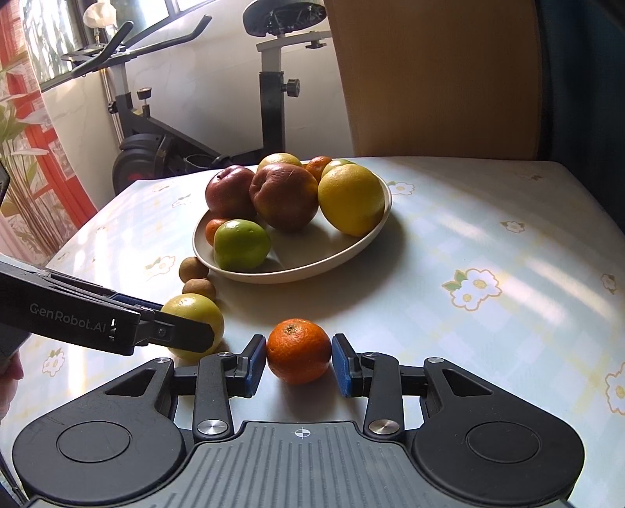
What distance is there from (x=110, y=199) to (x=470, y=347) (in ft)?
4.806

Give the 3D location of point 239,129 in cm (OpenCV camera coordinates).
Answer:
(-24.6, -58.2, 106.5)

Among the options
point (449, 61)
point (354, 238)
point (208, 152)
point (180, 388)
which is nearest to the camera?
point (180, 388)

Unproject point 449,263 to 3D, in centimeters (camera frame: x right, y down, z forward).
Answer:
(11.8, -0.8, 20.9)

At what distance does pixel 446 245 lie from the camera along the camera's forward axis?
22.3cm

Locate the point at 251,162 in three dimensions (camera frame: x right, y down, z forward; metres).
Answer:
(-0.150, -0.341, 0.848)

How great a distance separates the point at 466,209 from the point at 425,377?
0.777 ft

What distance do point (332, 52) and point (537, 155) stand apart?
0.760 meters

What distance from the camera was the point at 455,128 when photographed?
1.148 feet

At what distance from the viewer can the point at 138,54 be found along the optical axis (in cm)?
70.7

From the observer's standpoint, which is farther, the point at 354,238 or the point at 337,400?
the point at 354,238

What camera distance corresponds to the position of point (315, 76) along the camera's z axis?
850mm

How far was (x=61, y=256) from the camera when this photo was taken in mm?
422

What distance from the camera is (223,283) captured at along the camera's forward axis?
252mm

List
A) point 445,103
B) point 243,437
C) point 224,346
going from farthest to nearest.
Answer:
point 445,103
point 224,346
point 243,437

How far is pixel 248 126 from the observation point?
104.6 centimetres

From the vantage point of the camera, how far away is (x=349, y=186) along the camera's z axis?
0.219 meters

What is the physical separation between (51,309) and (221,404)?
8.5cm

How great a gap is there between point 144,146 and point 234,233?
3.033ft

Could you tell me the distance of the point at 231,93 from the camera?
958 millimetres

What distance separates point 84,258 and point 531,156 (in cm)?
73.4

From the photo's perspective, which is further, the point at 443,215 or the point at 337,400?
the point at 443,215

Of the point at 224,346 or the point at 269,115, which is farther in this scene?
the point at 269,115
